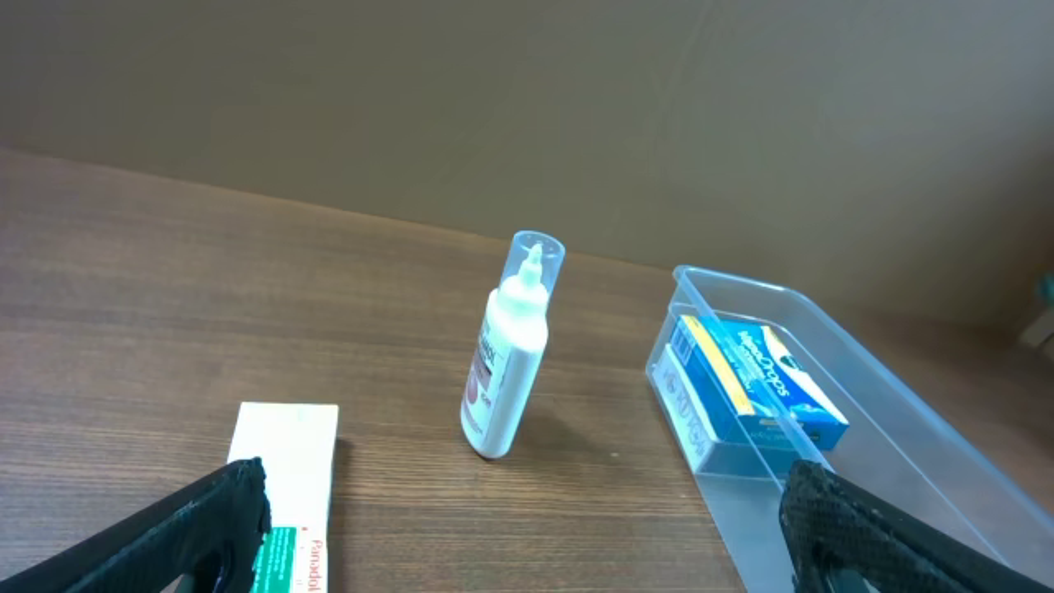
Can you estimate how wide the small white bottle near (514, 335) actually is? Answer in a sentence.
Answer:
The real width of the small white bottle near (514, 335) is roughly 1.5 inches.
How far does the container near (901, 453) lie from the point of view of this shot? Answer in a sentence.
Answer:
In this image, the depth of the container near (901, 453) is roughly 13.7 inches.
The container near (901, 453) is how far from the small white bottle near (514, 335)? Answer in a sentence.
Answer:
Between the small white bottle near (514, 335) and the container near (901, 453), the distance is 10.7 inches.
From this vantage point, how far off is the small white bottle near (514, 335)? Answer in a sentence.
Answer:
The small white bottle near (514, 335) is at a depth of 11.3 inches.
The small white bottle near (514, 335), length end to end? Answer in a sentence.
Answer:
Based on the photo, the length of the small white bottle near (514, 335) is estimated at 5.5 inches.
